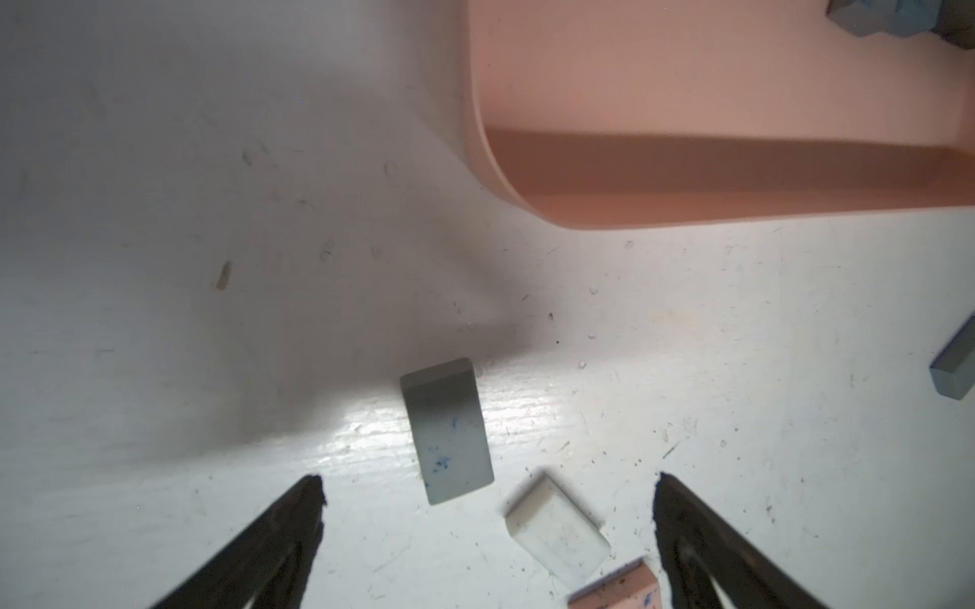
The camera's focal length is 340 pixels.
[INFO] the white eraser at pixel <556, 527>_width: 1.1 inches
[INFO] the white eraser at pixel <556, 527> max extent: 1.9 inches
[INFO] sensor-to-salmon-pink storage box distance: 5.0 inches
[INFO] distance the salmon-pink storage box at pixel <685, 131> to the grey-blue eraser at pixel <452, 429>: 5.2 inches
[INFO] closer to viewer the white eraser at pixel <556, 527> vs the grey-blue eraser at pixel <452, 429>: The grey-blue eraser
